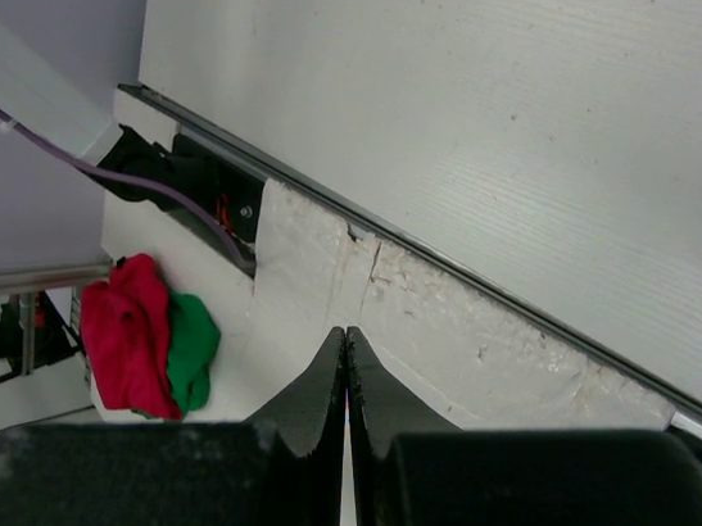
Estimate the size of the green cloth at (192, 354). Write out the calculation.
True size ≈ 15.2 cm
Edge pixels: (191, 410), (195, 297)
Size in the image = √((195 - 191)² + (410 - 297)²) = 113 px
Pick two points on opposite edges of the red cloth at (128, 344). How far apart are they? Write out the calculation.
True size ≈ 20.9 cm
Edge pixels: (120, 266), (135, 409)
Size in the image = √((135 - 120)² + (409 - 266)²) = 144 px
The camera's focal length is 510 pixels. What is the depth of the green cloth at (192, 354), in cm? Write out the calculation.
Distance from the camera = focal length × true size / size in the image = 510 × 15.2 / 113 = 68.6 cm
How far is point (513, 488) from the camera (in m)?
0.031
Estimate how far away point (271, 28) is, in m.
0.516
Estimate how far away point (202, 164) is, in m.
0.575
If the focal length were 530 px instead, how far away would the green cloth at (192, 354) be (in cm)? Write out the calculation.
Distance from the camera = focal length × true size / size in the image = 530 × 15.2 / 113 = 71.3 cm
